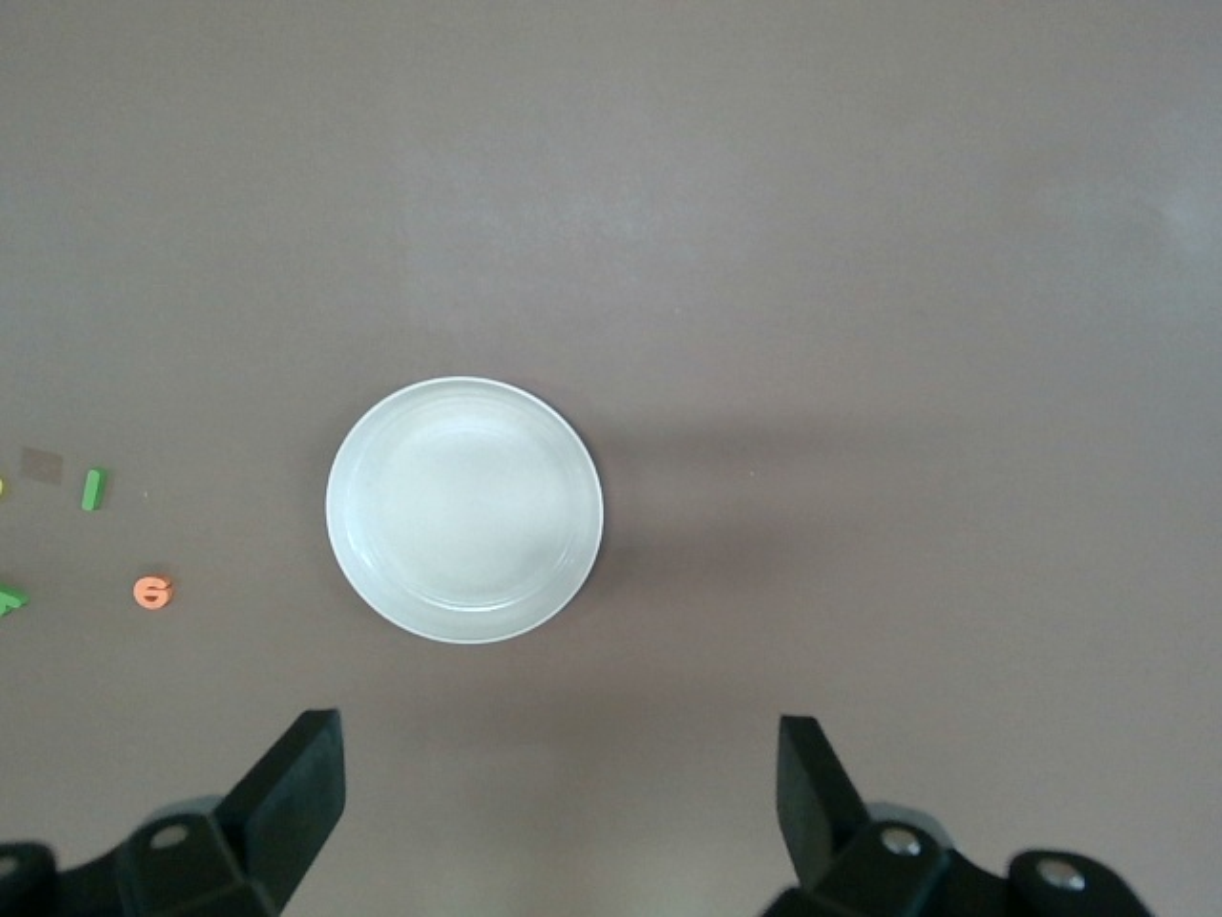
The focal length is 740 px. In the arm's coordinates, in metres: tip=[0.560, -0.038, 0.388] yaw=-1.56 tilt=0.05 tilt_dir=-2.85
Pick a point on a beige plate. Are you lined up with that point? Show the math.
Beige plate: pixel (466, 507)
Spot straight below the gripper: (587, 459)
Offset right in the image: about -0.091 m
Offset up in the image: about -0.038 m
Image right, in the arm's axes = (cos(yaw), sin(yaw)) = (cos(-1.56), sin(-1.56)) = (0.011, -1.000)
Image up, in the arm's axes = (-sin(yaw), cos(yaw)) = (1.000, 0.011)
Move = offset right * image right + offset up * image up = -0.091 * (0.011, -1.000) + (-0.038) * (1.000, 0.011) = (-0.039, 0.091) m
Goal = tip + move = (0.560, -0.038) + (-0.039, 0.091) = (0.521, 0.053) m
Length of the move = sqrt((-0.039)^2 + 0.091^2) = 0.099 m
Lined up (within 0.02 m)? 0.099 >= 0.02, so no
